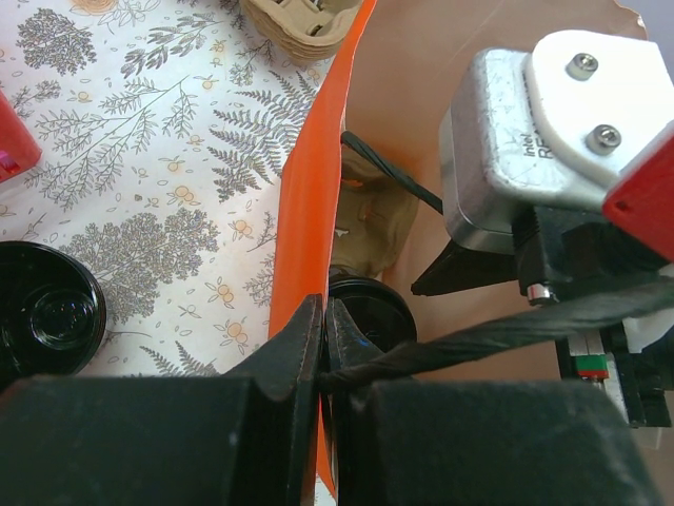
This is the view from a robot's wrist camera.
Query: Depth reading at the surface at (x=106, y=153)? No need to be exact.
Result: 36 cm.
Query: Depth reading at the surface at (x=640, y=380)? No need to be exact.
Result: 11 cm.
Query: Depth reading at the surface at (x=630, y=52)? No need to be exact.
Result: 9 cm.
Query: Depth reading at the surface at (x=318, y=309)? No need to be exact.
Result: 13 cm.
